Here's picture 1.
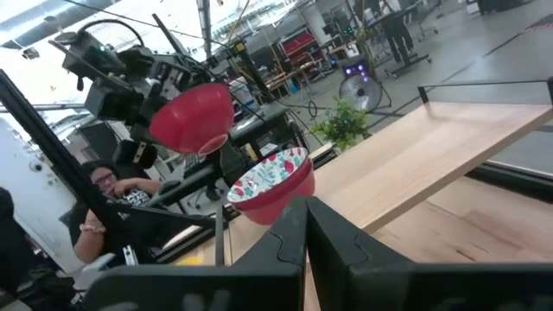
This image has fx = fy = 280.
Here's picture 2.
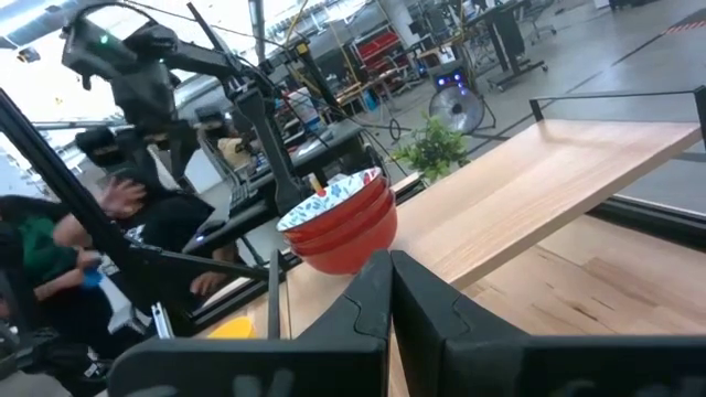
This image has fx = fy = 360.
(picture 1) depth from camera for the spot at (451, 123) 37.9 cm
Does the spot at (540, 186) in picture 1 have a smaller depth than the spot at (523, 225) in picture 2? nope
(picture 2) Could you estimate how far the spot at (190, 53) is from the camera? 63.1 cm
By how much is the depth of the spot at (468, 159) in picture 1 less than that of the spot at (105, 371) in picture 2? 50.3 cm
